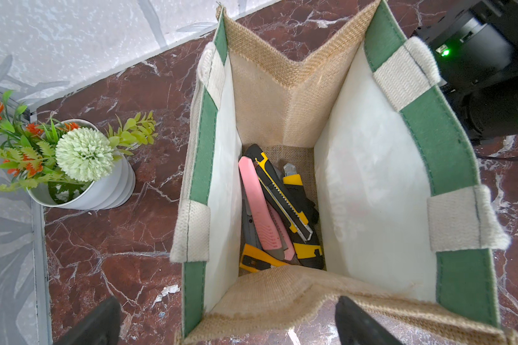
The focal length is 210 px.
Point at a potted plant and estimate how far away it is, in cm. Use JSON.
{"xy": [82, 170], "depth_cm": 25.8}
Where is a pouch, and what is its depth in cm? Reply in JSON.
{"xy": [453, 157], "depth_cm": 14.9}
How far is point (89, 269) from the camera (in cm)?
38.5
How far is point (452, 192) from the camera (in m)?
0.145
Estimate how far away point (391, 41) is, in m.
0.169
